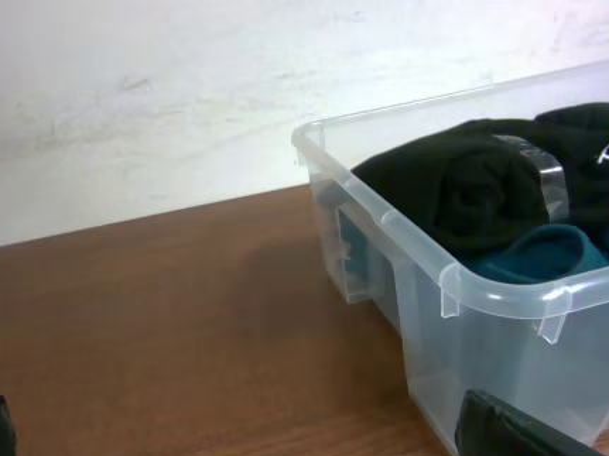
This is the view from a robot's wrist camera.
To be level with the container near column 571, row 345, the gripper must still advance 9.1 cm.
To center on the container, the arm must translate right.
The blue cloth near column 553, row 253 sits 23.5 cm from the gripper's fingertips.
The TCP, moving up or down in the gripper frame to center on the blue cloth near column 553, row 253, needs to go 3.7 cm down.
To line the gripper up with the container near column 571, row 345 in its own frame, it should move 14.6 cm right and 5.1 cm down.
